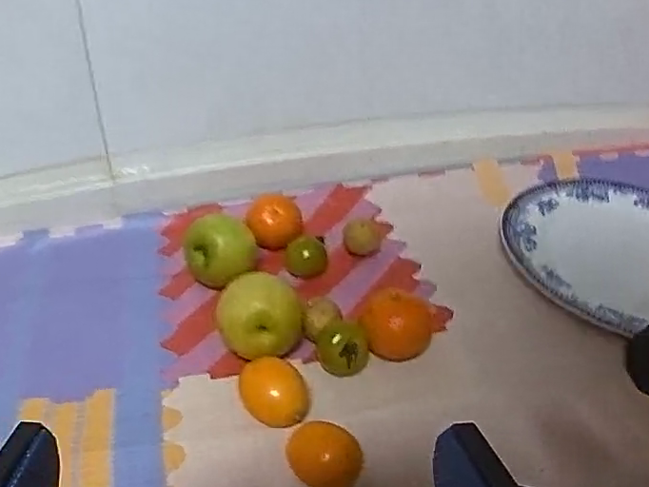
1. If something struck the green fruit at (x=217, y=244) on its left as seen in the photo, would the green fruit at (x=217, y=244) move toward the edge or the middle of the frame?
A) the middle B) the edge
A) the middle
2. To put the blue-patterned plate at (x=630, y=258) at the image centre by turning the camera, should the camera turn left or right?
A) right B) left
A) right
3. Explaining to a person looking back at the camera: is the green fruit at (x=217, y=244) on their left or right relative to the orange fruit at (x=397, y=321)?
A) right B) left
A) right
